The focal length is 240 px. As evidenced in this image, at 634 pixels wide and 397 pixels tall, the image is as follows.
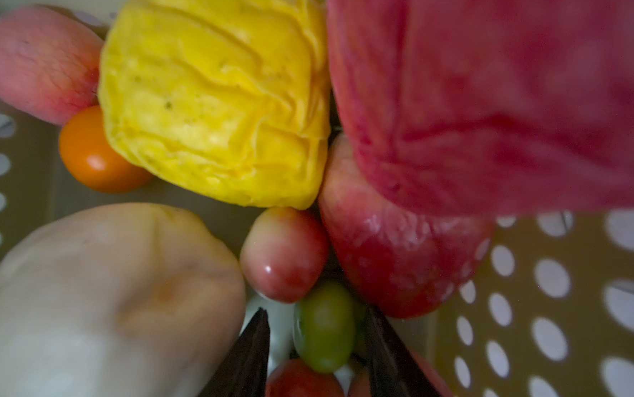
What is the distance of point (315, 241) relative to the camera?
8.9cm

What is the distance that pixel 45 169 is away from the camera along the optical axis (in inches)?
4.43

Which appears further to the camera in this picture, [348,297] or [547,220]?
[348,297]

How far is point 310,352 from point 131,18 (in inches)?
4.52

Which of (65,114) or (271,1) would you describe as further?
(65,114)

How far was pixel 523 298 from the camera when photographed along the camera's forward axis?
7.1cm

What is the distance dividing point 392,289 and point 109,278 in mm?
83

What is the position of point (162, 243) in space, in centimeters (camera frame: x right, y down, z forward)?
(-4.9, 1.3, 7.7)

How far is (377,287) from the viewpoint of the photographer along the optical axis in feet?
0.28

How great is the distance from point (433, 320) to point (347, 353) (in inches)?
1.72

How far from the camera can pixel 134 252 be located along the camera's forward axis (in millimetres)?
70

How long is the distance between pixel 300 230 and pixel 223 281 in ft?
0.10

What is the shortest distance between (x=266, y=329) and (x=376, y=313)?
0.133 ft

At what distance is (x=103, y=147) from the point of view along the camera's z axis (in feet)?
0.30

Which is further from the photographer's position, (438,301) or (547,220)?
(438,301)

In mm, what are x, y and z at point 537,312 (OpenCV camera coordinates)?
(60, 28, 67)

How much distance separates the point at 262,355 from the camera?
8.6 cm

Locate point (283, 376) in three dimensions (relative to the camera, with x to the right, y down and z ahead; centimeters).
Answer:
(-1.4, 6.7, 10.2)

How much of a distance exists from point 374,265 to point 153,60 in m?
0.08

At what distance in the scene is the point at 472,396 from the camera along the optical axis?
0.09 metres

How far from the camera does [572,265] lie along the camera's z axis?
2.33 inches
